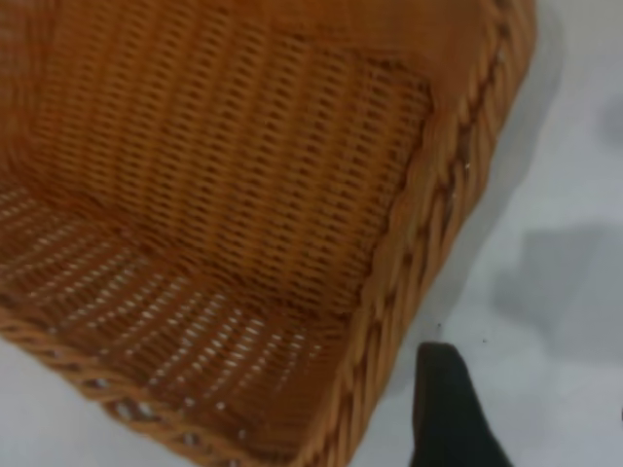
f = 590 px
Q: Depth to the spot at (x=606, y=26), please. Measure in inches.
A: Around 9.1 inches.
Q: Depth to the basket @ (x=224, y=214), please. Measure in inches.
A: Around 11.7 inches.
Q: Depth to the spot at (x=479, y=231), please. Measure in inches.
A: Around 10.0 inches.
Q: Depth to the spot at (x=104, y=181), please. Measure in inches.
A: Around 12.8 inches.
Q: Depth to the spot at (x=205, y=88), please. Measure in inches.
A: Around 11.6 inches.
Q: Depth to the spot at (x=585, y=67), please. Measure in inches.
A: Around 9.2 inches.
